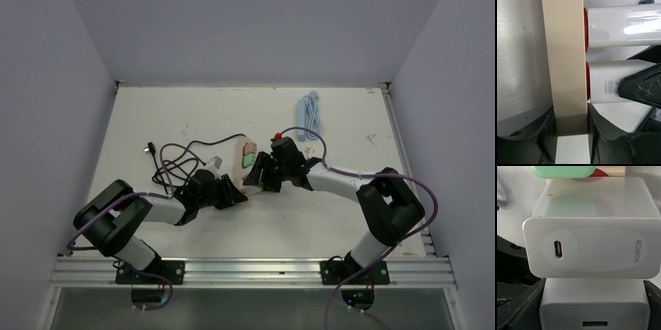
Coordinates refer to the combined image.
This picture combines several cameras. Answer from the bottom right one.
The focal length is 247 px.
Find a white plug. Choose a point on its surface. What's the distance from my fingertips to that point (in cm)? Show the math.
Where the fingertips would meet: pixel (595, 286), depth ≈ 14.9 cm
White plug: pixel (593, 318), depth ≈ 11.7 cm
Forward = object depth − fingertip depth = 11.7 − 14.9 = -3.2 cm
Right of the fingertips ≈ -0.1 cm
Down from the fingertips ≈ 1.2 cm
Total distance = √(forward² + right² + down²) = √((-3.2)² + (-0.1)² + 1.2²) = 3.4 cm
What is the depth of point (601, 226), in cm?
9.8
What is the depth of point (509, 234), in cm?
31.3
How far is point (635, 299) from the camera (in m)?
0.12
